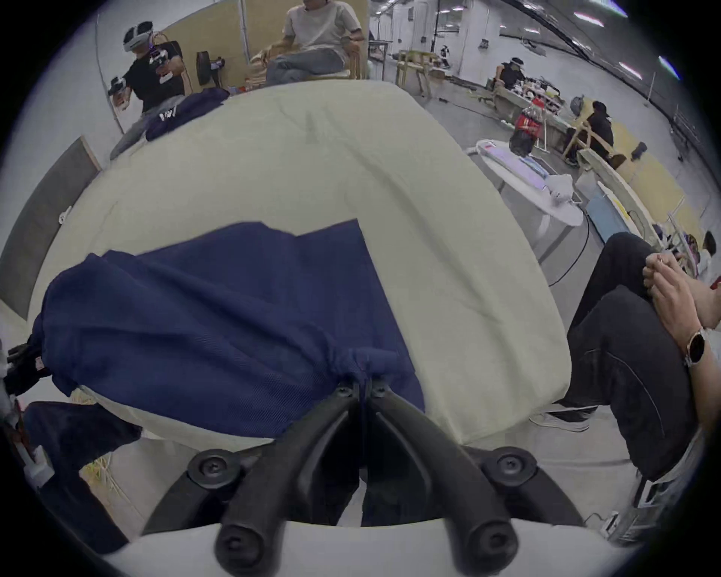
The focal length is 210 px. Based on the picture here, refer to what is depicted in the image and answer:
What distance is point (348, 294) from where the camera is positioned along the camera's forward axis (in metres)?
0.156

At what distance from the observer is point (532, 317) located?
154mm

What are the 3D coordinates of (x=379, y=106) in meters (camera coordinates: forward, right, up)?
(0.385, 0.046, 0.433)

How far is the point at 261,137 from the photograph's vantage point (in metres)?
0.289

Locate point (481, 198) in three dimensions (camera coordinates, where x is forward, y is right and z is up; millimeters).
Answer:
(223, 150, 112)

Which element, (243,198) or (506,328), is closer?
(506,328)

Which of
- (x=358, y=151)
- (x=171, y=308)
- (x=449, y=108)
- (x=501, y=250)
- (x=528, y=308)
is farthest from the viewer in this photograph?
(x=449, y=108)

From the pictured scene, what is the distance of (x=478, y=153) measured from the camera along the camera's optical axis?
13.36 inches

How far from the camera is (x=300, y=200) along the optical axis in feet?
0.670

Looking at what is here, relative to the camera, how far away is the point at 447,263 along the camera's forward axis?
0.175m

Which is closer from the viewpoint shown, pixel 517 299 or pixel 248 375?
pixel 248 375

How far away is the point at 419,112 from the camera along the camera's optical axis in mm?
381

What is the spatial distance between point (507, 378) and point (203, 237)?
0.298 meters

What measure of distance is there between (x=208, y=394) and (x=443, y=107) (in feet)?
10.287

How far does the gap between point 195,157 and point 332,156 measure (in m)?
0.287

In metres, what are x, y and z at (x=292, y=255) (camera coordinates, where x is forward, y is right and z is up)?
(0.168, -0.056, 0.027)

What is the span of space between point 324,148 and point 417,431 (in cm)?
32.5

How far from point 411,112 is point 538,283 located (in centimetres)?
45.8

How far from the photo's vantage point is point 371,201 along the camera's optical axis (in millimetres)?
205

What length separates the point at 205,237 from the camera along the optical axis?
16.8 centimetres

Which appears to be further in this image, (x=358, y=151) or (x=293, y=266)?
(x=358, y=151)

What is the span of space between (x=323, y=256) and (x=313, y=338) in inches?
2.69

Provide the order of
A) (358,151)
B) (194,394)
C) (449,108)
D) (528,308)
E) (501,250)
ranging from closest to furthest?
(194,394) → (528,308) → (501,250) → (358,151) → (449,108)
